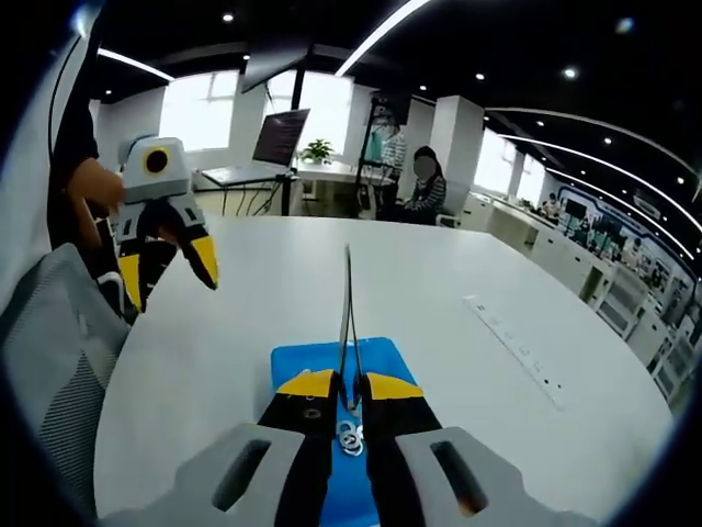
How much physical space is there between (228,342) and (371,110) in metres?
1.98

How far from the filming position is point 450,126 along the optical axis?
3.34 m

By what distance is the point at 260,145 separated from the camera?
84.1cm

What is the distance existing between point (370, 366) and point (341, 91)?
4.68m

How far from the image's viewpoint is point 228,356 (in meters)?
0.23

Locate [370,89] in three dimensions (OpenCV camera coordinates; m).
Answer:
(0.338, -3.480, 3.512)

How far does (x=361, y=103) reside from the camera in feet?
11.90

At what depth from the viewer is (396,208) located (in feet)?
7.55

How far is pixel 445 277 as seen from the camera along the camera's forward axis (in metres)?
0.50

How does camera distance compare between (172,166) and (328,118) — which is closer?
(172,166)

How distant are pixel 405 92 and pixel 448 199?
117.1 centimetres

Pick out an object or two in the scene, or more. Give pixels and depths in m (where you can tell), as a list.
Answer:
- tweezers [346, 318]
- white power strip [514, 351]: 0.298 m
- washers [351, 436]: 0.171 m

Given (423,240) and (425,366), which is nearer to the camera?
(425,366)

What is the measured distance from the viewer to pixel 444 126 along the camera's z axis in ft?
11.39

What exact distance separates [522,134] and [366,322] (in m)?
5.85

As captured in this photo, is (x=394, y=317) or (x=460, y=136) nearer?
(x=394, y=317)

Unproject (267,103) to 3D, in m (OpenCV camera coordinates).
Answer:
(-1.556, -2.987, 3.209)

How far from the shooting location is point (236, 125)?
324.5 cm
